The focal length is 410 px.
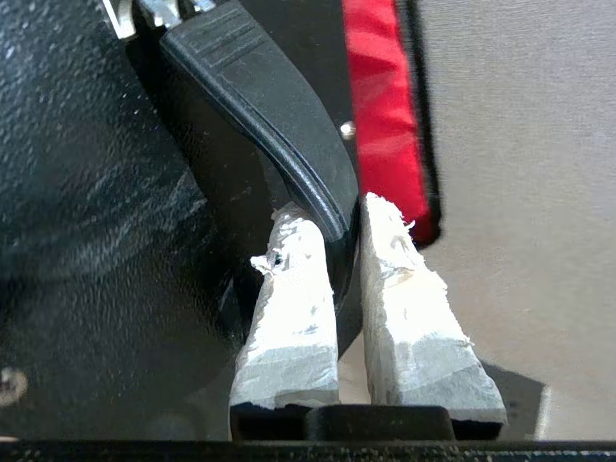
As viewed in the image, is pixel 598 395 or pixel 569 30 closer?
pixel 569 30

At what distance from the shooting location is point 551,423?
1.211 feet

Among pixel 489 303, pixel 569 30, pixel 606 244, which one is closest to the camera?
pixel 569 30

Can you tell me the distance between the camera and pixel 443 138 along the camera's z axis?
254 millimetres

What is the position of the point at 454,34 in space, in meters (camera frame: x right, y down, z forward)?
(0.076, -0.102, 0.215)

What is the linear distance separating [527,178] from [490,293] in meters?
0.104

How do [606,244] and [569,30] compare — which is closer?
[569,30]

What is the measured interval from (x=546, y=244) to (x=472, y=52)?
5.14 inches

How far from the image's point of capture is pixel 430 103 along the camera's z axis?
24.5cm

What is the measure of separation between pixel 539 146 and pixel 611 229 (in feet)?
0.216

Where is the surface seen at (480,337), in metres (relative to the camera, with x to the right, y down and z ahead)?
(0.145, 0.089, 0.346)

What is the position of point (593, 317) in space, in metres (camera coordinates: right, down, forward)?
(0.194, 0.059, 0.279)

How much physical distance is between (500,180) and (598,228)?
0.061 metres

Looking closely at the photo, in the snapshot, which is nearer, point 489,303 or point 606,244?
point 606,244

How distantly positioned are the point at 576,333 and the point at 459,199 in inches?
5.24

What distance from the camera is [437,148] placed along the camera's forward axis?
10.22 inches

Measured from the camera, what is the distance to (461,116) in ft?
0.789

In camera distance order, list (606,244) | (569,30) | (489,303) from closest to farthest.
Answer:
(569,30)
(606,244)
(489,303)

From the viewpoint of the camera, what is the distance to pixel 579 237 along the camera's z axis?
250mm

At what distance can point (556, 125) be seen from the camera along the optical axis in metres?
0.218

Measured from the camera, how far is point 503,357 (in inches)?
13.65

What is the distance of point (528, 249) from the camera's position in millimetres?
272

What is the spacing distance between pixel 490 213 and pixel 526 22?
11.6cm
